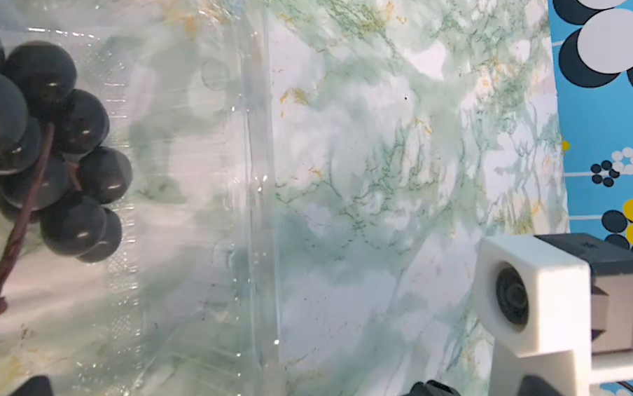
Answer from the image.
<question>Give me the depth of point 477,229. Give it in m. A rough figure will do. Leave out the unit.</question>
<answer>0.43</answer>
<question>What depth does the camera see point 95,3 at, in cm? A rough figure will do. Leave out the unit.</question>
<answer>17</answer>
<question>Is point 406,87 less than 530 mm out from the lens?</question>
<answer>Yes</answer>
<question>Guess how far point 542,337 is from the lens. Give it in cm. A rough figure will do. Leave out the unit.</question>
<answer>16</answer>
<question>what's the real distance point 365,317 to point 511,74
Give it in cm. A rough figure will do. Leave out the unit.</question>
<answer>33</answer>
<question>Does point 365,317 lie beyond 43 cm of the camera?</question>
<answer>No</answer>
